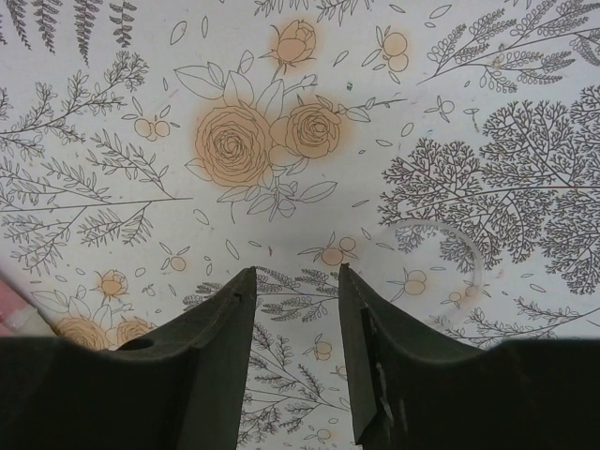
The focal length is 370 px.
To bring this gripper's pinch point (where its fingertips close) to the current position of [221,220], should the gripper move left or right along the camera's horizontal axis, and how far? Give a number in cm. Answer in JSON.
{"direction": "left", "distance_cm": 4.1}

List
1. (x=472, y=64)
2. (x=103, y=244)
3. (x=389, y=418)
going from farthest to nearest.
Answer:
(x=103, y=244) → (x=472, y=64) → (x=389, y=418)

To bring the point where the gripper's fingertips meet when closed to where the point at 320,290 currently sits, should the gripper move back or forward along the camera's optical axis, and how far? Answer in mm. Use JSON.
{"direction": "forward", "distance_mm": 58}

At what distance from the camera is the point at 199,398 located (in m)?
0.067

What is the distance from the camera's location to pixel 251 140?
18.4 centimetres

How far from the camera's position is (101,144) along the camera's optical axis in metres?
0.194

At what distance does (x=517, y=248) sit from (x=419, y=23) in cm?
11.8

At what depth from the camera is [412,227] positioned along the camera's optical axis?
0.188 meters

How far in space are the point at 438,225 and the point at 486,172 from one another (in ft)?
0.110

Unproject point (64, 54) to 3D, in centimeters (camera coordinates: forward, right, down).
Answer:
(18.1, -11.7, -8.7)

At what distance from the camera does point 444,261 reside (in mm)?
192

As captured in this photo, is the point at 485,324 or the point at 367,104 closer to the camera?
the point at 367,104

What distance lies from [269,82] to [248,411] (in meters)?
0.204

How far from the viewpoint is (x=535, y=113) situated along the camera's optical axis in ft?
0.537

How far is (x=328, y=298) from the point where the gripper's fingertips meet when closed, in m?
0.065

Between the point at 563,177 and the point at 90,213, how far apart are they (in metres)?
0.247

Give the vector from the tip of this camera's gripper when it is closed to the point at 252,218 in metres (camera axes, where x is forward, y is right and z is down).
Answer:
(0.049, -0.024, -0.025)

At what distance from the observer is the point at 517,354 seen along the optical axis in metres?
0.033

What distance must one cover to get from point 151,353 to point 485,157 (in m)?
0.166

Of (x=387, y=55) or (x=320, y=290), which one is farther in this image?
(x=320, y=290)

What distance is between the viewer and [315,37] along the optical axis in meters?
0.165

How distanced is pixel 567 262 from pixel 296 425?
0.617 feet

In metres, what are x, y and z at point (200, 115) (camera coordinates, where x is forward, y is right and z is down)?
(0.183, -0.050, -0.056)

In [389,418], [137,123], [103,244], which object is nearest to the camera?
[389,418]

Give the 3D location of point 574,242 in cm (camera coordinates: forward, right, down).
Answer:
(18.1, 13.6, 0.7)

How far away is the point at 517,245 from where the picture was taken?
0.185 metres

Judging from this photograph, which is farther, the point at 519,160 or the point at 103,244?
the point at 103,244
